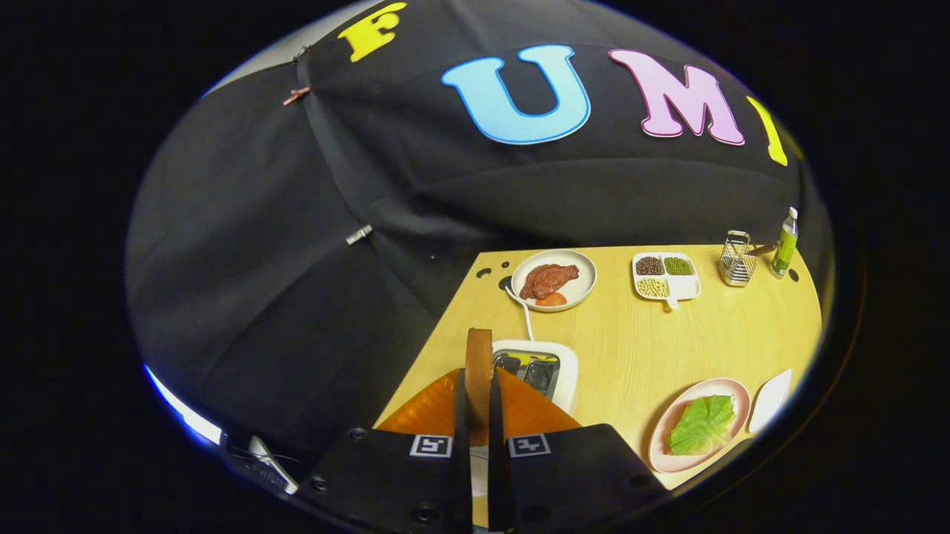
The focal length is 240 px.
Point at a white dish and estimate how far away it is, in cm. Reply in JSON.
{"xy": [575, 290], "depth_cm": 50.7}
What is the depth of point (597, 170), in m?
0.49
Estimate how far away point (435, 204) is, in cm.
72.5
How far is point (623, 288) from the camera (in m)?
0.47
